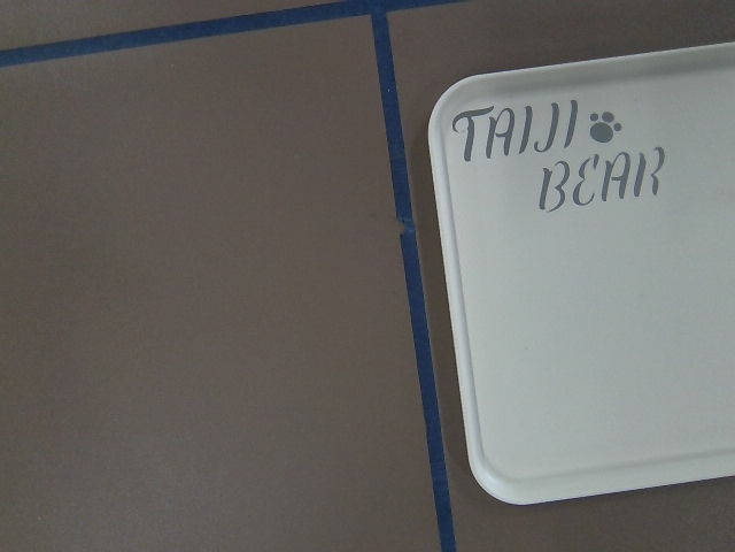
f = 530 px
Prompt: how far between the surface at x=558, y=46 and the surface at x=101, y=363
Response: approx. 35.0 cm

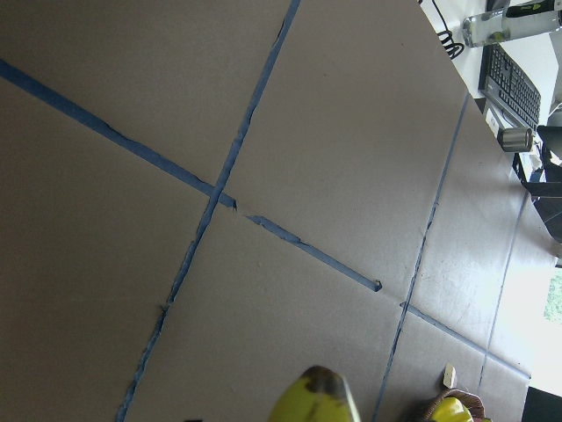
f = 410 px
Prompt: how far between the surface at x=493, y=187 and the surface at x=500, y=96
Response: approx. 34.5 cm

